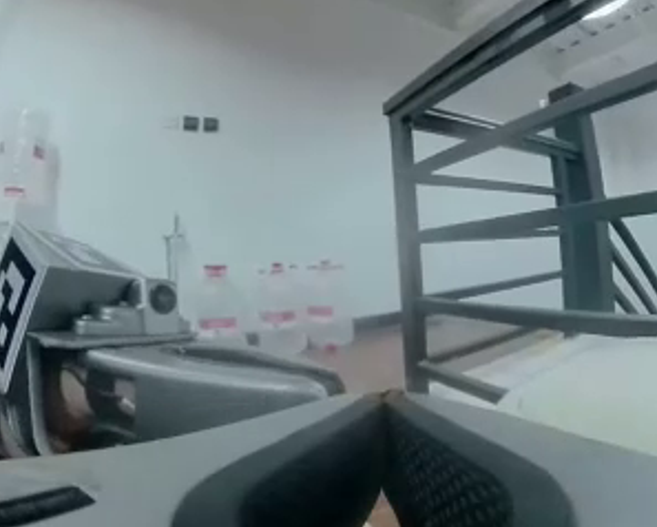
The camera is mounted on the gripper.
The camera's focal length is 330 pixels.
Of pixel (x=164, y=319) and pixel (x=432, y=253), is the latter farther from the camera? Answer in JSON. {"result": true}
Of pixel (x=565, y=200) and pixel (x=304, y=317), is the latter farther from the camera? Answer in JSON. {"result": true}
How long would a straight line from pixel (x=565, y=200) to pixel (x=370, y=129) be, in feet? No need to be exact. Answer in JSON. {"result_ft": 6}
Distance of pixel (x=359, y=131) from the lens, in feet? No need to be exact. Answer in JSON. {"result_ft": 8}
What depth would a depth sensor at the camera report for pixel (x=370, y=129), in feet? No need to be exact. Answer in JSON. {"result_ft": 9}
How far does pixel (x=321, y=260) lie from the point of view of this shot, in feet? No need to be exact. Answer in JSON. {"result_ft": 8}
How much distance lies between pixel (x=304, y=317) and pixel (x=432, y=253), point to point, in feet? No need to be exact. Answer in JSON. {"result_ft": 4}
